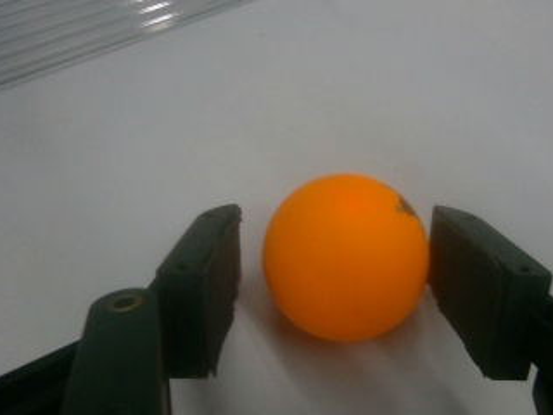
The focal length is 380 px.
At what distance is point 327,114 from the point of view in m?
0.15

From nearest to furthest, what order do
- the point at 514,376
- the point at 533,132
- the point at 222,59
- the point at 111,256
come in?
the point at 514,376, the point at 111,256, the point at 533,132, the point at 222,59

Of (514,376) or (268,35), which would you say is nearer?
(514,376)

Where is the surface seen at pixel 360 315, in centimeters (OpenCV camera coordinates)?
(1.9, 2.4, 8.3)

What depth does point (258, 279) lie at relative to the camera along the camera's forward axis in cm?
11.5

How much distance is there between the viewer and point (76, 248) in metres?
0.12

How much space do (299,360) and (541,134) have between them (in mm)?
129

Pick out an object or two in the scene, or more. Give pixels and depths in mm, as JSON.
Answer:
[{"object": "orange ball", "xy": [344, 255], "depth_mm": 80}]

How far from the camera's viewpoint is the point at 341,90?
0.16 m

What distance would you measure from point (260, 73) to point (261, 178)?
0.06 m

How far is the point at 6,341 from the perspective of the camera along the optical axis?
0.353 ft

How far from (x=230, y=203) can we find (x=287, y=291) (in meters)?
0.05

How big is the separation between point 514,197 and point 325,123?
0.07m

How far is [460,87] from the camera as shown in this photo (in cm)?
15.8

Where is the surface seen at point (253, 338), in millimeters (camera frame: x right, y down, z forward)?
(-6, 37, 106)

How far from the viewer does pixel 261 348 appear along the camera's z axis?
0.10 meters

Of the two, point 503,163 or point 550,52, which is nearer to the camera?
point 503,163

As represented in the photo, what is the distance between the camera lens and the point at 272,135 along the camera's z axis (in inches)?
5.71
